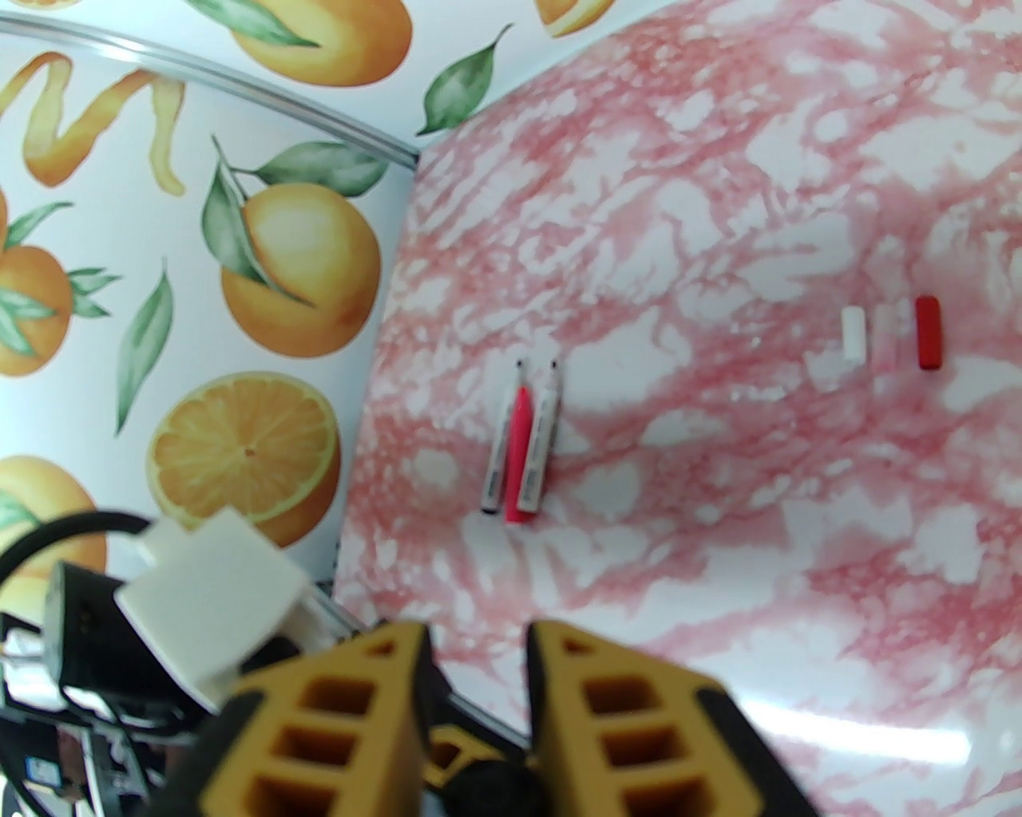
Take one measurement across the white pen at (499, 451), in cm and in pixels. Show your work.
Actual size ≈ 14.0 cm
Edge pixels: (488, 513), (516, 361)
Apparent size = √((516 − 488)² + (513 − 361)²) = 155 px
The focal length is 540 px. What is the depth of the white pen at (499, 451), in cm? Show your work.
Depth = focal length × actual size ÷ apparent size = 540 × 14.0 ÷ 155 = 48.8 cm
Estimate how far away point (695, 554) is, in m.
0.30
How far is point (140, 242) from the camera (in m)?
0.62
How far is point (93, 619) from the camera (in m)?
0.14
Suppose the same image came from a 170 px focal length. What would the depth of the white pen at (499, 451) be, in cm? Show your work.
Depth = focal length × actual size ÷ apparent size = 170 × 14.0 ÷ 155 = 15.4 cm
